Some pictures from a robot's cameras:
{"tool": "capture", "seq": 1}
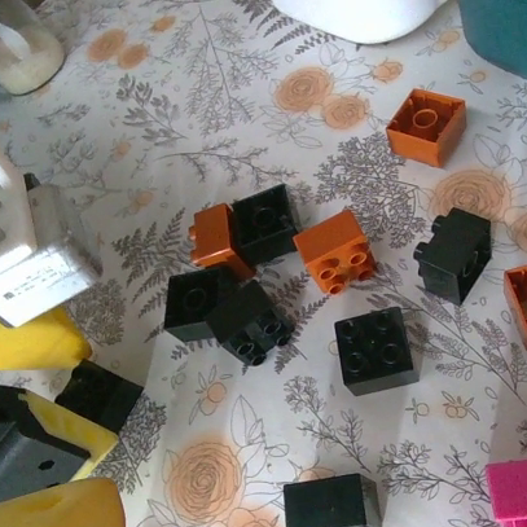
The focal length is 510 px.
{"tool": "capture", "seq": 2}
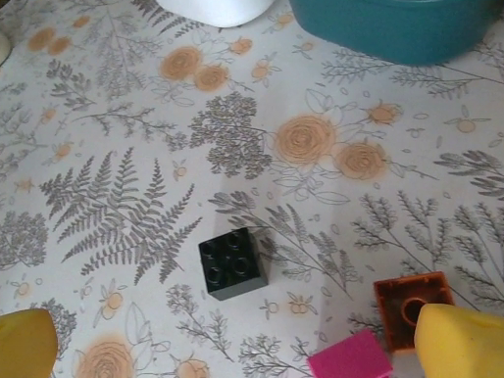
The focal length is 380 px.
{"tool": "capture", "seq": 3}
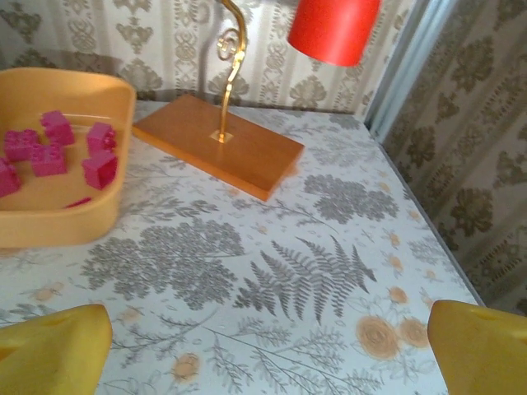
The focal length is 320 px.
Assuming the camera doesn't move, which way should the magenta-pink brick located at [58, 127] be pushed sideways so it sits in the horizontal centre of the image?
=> right
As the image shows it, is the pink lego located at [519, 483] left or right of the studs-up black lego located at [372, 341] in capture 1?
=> right
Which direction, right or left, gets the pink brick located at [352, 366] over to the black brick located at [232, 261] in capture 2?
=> left
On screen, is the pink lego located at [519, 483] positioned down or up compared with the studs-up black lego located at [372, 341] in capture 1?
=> down
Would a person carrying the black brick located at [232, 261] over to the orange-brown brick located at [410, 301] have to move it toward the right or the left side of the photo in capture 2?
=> right
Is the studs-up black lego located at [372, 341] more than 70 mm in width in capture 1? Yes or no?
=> no
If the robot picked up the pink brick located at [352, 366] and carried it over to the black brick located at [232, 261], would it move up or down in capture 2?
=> up
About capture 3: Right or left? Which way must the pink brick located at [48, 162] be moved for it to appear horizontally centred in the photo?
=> right
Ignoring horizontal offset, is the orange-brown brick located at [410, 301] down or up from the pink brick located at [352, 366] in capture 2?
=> up
